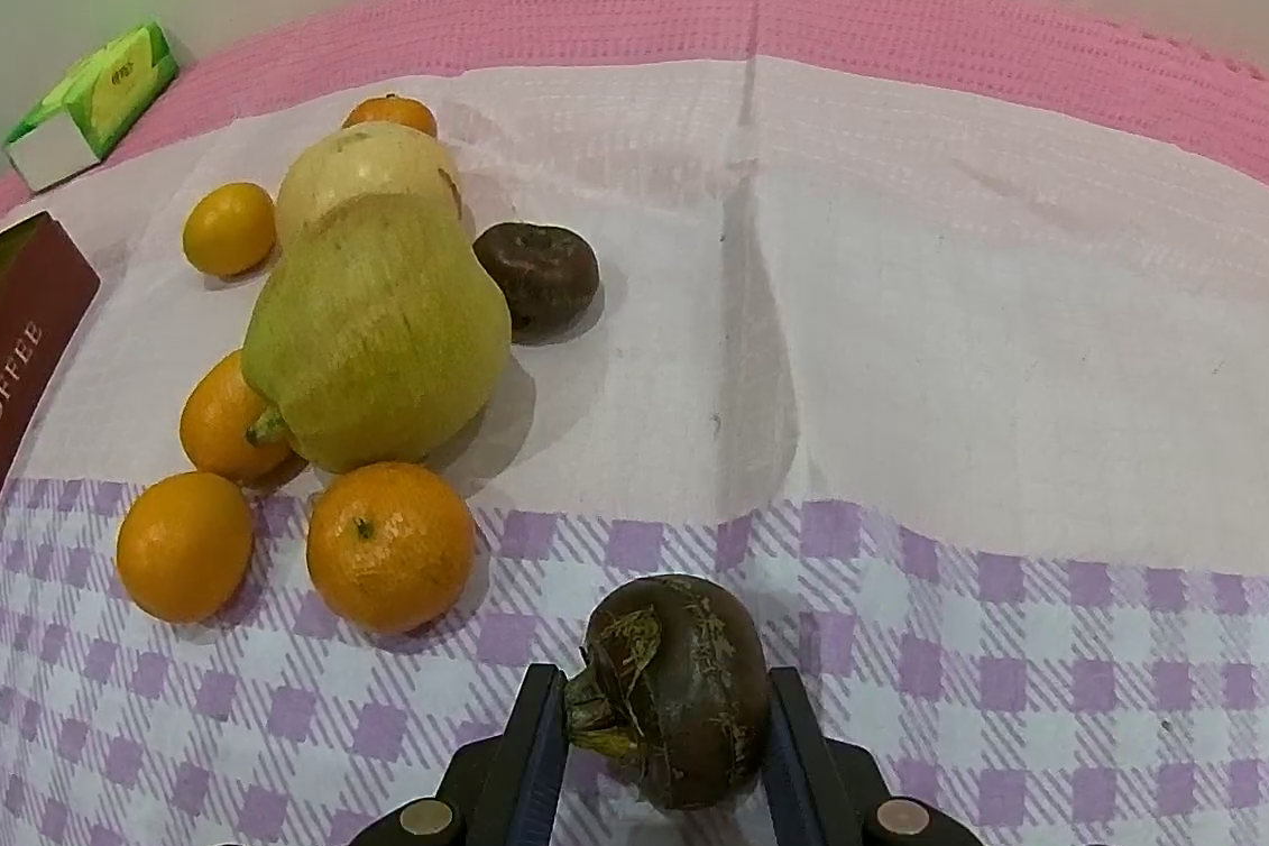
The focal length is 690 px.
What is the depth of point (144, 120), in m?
0.34
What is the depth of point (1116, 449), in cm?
16.2
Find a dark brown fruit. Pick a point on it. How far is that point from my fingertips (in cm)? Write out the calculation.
Where the fingertips would meet: at (666, 703), depth ≈ 12.9 cm
Dark brown fruit: at (673, 688), depth ≈ 9.9 cm
Ahead = object depth − fingertip depth = 9.9 − 12.9 = -3.0 cm
Right of the fingertips ≈ 0.1 cm
Down from the fingertips ≈ -1.1 cm
Distance = √(ahead² + right² + down²) = √((-3.0)² + 0.1² + (-1.1)²) = 3.2 cm
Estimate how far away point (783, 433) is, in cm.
15.2
